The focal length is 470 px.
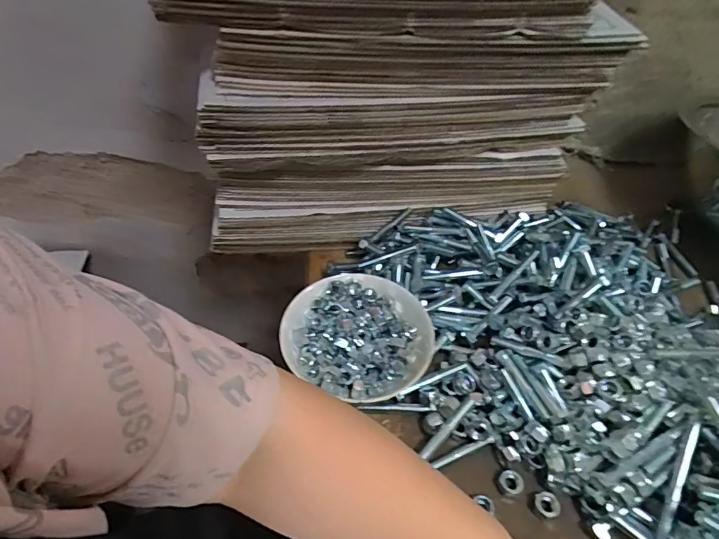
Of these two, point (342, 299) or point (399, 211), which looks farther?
point (399, 211)

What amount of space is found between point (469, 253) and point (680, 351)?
0.216 meters

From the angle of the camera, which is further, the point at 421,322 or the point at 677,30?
the point at 677,30

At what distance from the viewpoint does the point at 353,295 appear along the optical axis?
0.457 meters

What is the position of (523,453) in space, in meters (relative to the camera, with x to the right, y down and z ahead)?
(0.136, 0.152, 0.387)

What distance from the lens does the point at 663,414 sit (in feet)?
1.265

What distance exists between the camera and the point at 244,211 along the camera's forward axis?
506 millimetres

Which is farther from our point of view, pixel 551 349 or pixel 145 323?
pixel 551 349

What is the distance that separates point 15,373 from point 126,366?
0.134 ft

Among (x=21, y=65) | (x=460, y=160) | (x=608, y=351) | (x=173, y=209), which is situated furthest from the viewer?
(x=173, y=209)

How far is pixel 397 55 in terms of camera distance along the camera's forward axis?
1.413 ft

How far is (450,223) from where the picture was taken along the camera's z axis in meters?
0.535

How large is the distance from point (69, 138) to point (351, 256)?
0.484 meters

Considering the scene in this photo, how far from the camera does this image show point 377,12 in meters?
0.403

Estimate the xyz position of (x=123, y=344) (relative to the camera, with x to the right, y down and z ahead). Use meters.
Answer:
(-0.101, 0.032, 0.200)

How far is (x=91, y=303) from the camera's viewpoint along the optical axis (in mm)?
198

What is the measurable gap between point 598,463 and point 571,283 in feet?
0.622

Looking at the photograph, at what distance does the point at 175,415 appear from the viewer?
211 mm

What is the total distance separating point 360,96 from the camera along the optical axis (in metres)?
0.442

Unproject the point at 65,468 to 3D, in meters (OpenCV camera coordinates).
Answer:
(-0.119, 0.081, 0.189)

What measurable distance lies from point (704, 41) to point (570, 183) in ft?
0.860

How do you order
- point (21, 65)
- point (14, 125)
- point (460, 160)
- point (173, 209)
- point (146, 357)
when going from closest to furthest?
1. point (146, 357)
2. point (460, 160)
3. point (21, 65)
4. point (14, 125)
5. point (173, 209)

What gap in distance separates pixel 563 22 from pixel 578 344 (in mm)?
293
